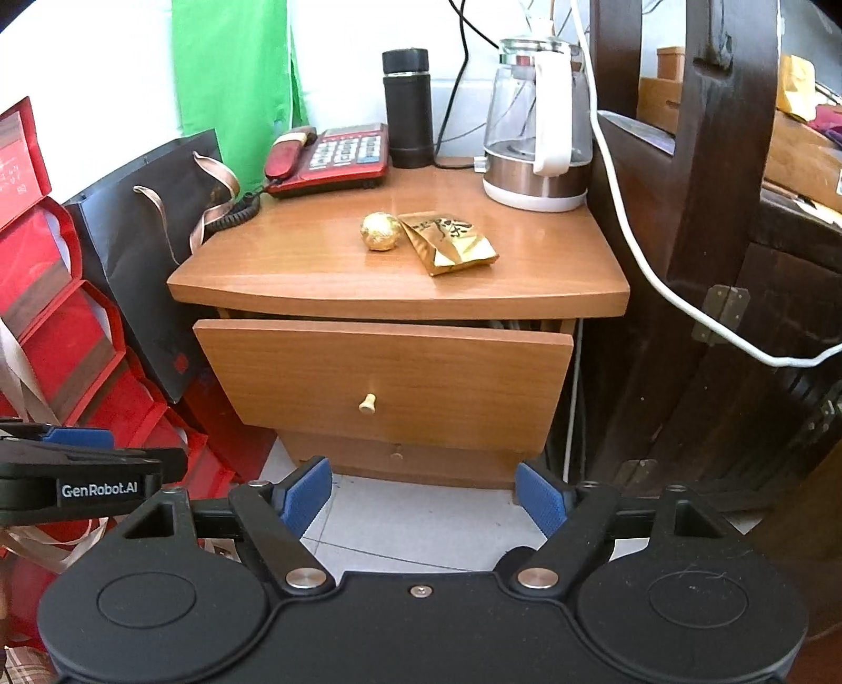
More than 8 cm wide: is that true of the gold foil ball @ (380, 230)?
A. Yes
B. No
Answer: B
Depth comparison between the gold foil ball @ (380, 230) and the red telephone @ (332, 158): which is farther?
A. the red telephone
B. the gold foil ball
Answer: A
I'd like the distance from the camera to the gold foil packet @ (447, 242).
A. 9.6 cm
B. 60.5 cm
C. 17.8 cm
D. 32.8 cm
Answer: D
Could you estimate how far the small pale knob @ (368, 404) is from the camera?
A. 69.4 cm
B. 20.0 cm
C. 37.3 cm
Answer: C
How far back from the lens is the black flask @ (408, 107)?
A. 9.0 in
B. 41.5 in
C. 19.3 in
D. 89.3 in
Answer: C
